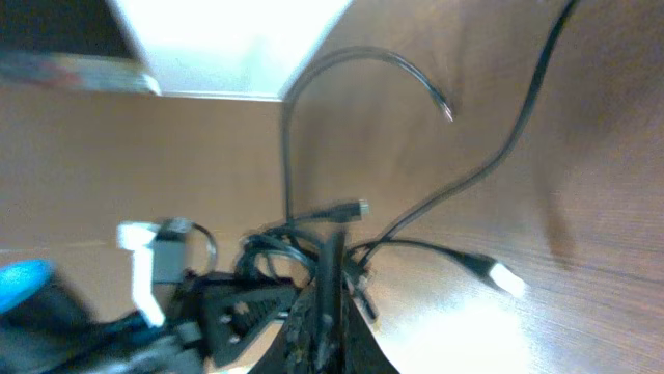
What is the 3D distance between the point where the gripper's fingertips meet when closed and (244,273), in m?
0.223

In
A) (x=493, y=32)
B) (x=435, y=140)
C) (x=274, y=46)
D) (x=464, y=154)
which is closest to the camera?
(x=493, y=32)

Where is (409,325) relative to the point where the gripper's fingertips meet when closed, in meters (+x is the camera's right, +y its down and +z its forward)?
(0.107, 0.152, 0.354)

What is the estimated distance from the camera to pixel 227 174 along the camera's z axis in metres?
1.016

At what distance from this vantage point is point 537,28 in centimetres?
25.7

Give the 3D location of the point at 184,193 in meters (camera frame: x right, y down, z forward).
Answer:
(-0.417, 0.023, 0.966)

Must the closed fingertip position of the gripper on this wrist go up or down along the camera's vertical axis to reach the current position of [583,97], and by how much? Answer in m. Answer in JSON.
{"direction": "up", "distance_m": 0.095}

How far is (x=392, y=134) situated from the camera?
0.464 metres

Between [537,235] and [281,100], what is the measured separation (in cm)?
93.7

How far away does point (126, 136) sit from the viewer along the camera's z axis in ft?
3.028

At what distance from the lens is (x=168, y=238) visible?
0.252 m

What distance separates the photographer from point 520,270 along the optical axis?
0.283m

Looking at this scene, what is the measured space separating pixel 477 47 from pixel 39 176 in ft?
3.380

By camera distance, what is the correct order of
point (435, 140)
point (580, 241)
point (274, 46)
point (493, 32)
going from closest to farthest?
point (580, 241) → point (493, 32) → point (435, 140) → point (274, 46)

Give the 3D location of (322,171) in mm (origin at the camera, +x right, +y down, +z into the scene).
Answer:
(-15, -30, 746)

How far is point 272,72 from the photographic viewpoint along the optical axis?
34.95 inches

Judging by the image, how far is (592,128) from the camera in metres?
0.224

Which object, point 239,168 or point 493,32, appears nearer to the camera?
point 493,32

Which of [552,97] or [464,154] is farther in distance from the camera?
[464,154]

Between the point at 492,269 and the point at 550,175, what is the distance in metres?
0.104

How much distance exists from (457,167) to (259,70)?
67.4 centimetres

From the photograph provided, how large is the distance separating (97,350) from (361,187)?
407mm

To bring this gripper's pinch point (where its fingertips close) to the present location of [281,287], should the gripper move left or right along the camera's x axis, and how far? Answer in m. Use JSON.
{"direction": "left", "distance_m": 0.041}

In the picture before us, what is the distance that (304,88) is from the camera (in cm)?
84.4

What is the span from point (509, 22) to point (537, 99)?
0.240 ft

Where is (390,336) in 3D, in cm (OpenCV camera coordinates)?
(9.1, 22.2, 49.6)

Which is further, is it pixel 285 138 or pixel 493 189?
pixel 285 138
